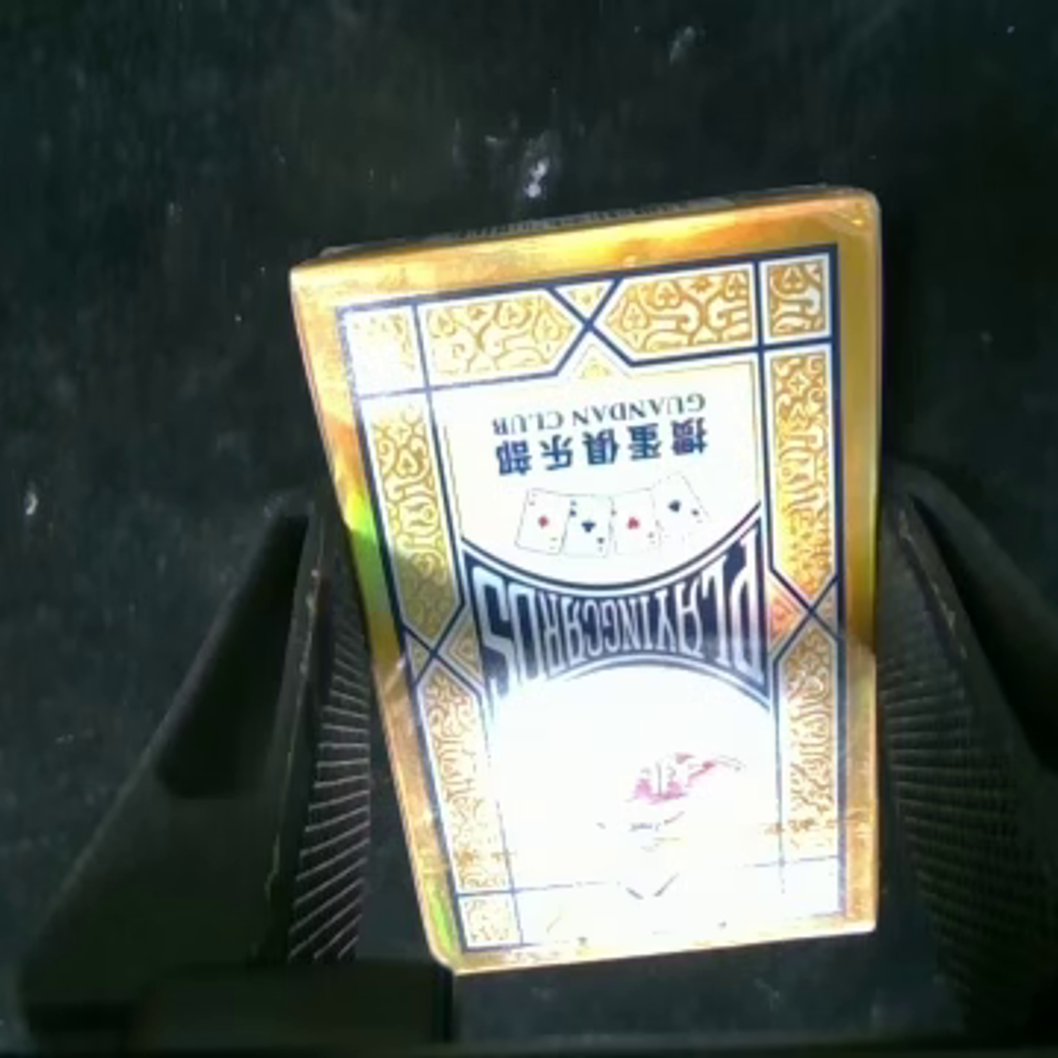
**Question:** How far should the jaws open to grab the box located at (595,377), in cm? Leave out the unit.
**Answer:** 6.2

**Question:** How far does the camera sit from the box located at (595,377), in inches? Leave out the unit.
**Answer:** 4.2

